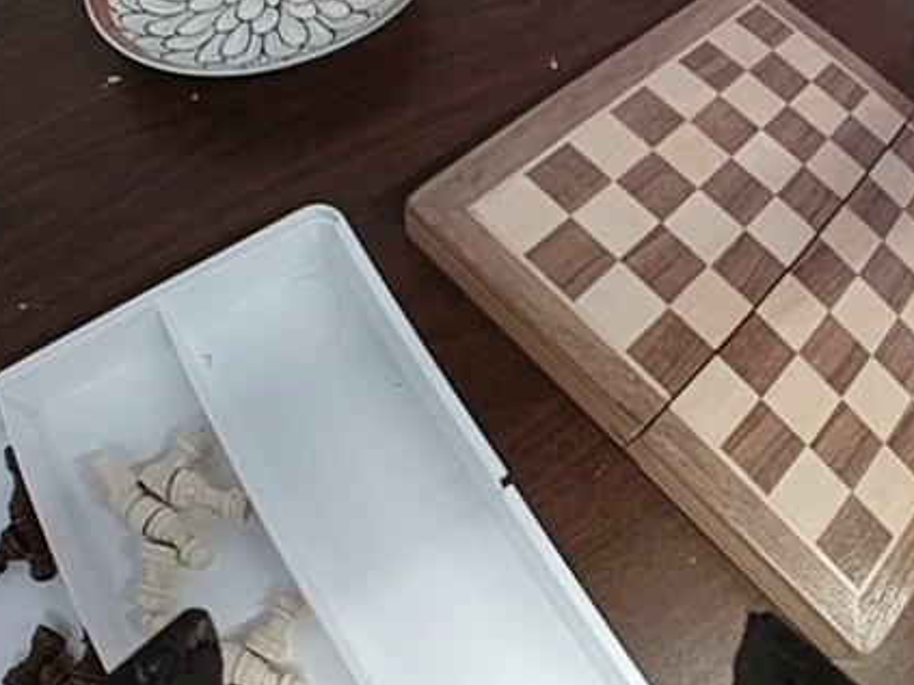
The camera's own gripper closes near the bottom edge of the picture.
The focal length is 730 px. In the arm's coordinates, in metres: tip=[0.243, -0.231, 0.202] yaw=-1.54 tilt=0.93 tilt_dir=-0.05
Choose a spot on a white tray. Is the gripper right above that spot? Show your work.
White tray: pixel (457, 649)
Where the gripper would land: (430, 650)
Gap right in the image ≈ 0.010 m
Gap up in the image ≈ 0.001 m
Image right, in the arm's axes = (cos(yaw), sin(yaw)) = (cos(-1.54), sin(-1.54)) = (0.031, -1.000)
Image up, in the arm's axes = (-sin(yaw), cos(yaw)) = (1.000, 0.031)
Move = gap right · image right + gap up · image up = 0.010 · (0.031, -1.000) + 0.001 · (1.000, 0.031) = (0.001, -0.010) m
Target = tip + move = (0.243, -0.231) + (0.001, -0.010) = (0.244, -0.241) m
Distance to move = √(0.001² + (-0.010)²) = 0.010 m
Lined up (within 0.02 m)? 0.010 < 0.02, so yes
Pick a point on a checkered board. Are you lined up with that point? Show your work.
Checkered board: pixel (753, 260)
Where the gripper would land: (430, 650)
Gap right in the image ≈ 0.143 m
Gap up in the image ≈ 0.166 m
Image right, in the arm's axes = (cos(yaw), sin(yaw)) = (cos(-1.54), sin(-1.54)) = (0.031, -1.000)
Image up, in the arm's axes = (-sin(yaw), cos(yaw)) = (1.000, 0.031)
Move = gap right · image right + gap up · image up = 0.143 · (0.031, -1.000) + 0.166 · (1.000, 0.031) = (0.170, -0.138) m
Target = tip + move = (0.243, -0.231) + (0.170, -0.138) = (0.413, -0.369) m
Distance to move = √(0.170² + (-0.138)²) = 0.219 m
Lined up (within 0.02 m)? 0.219 ≥ 0.02, so no
